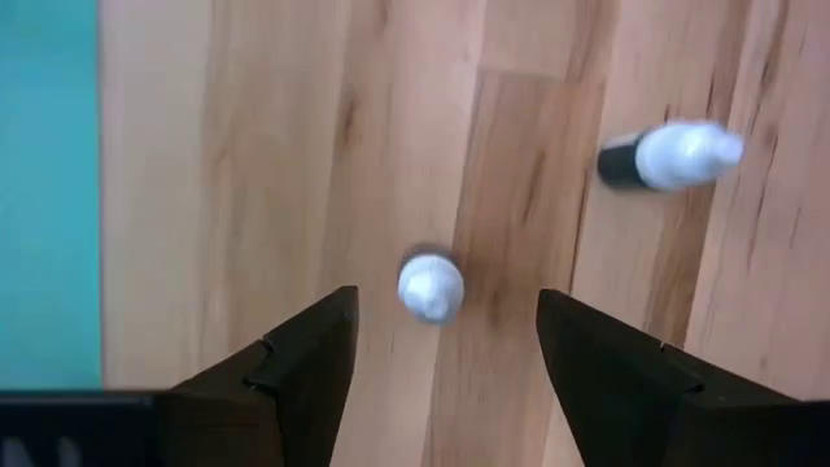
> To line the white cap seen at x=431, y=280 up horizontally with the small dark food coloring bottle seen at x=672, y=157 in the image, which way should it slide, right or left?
right
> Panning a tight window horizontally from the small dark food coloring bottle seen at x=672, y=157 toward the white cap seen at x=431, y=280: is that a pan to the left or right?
left
